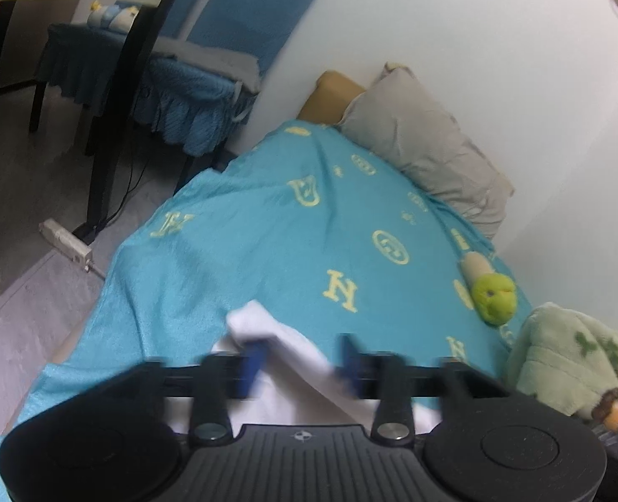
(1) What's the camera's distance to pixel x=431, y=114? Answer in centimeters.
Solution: Roughly 90.5cm.
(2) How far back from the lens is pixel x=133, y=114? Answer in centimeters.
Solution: Around 74.3cm.
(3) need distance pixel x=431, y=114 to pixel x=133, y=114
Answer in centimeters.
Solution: About 92.3cm, straight-line.
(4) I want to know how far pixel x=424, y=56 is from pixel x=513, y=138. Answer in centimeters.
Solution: Roughly 49.1cm.
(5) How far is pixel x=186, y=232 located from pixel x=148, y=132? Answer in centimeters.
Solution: It's about 88.4cm.
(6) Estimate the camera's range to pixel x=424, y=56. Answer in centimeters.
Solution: About 93.2cm from the camera.
